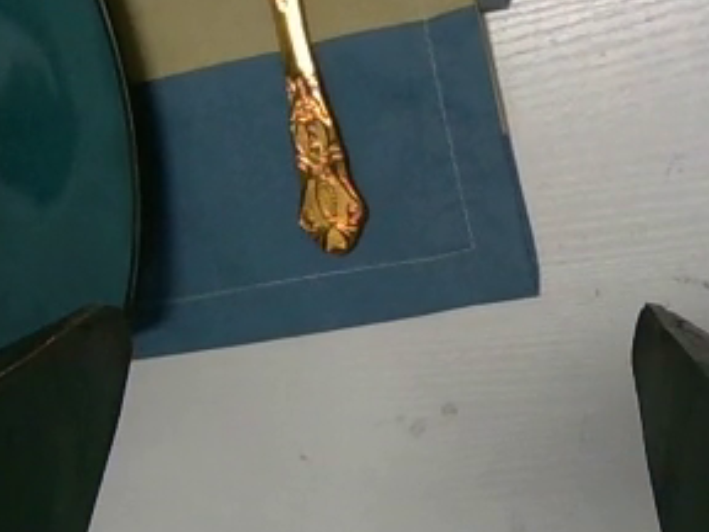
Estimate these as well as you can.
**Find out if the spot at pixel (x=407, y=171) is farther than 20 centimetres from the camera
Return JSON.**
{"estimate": true}

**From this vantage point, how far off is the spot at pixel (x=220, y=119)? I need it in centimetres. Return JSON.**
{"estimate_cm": 37.3}

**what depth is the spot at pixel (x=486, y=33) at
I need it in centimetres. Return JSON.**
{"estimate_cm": 33.1}

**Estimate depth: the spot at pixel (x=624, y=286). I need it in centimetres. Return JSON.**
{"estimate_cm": 33.0}

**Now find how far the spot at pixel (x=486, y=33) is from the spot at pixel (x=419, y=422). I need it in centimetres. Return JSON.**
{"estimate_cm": 14.6}

